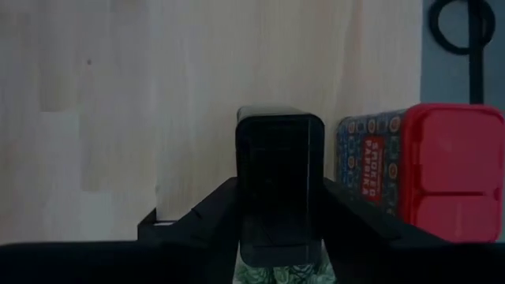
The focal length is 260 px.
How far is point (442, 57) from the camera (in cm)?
110.7
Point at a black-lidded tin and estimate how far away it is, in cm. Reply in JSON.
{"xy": [280, 185], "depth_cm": 8.6}
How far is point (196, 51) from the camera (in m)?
0.172
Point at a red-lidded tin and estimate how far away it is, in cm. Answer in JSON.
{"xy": [422, 169], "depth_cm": 10.3}
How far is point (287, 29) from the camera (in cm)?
17.5
